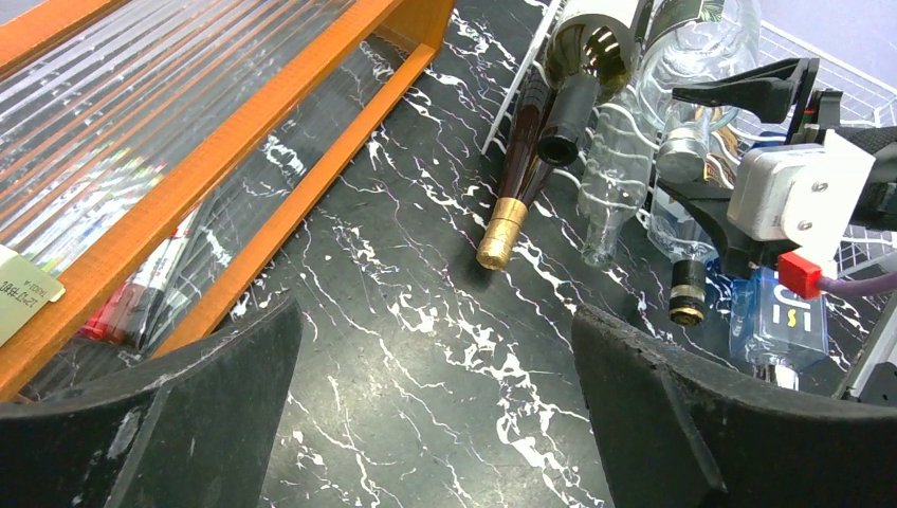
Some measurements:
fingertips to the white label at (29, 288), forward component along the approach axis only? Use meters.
0.021 meters

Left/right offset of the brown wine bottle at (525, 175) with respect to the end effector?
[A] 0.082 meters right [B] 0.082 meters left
A

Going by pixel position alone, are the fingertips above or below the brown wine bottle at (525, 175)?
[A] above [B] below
B

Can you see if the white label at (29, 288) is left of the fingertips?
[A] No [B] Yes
B

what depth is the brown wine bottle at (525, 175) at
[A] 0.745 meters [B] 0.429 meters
B

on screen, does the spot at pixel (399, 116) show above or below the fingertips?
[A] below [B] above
B

